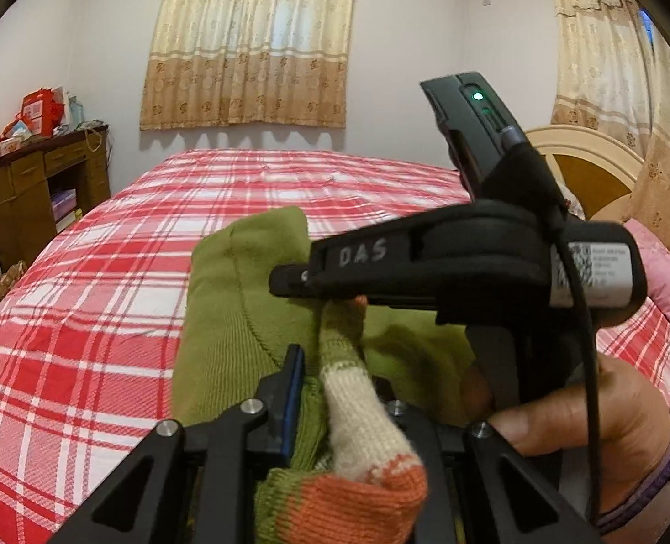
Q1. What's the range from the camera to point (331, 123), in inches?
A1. Approx. 74.5 inches.

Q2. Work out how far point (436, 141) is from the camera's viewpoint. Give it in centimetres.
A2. Approx. 219.4 centimetres.

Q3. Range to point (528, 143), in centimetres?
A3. Approx. 7.4 centimetres.

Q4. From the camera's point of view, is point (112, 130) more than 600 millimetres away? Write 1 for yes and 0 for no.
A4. 1

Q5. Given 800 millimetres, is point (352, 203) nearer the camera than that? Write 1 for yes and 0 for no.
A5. 1

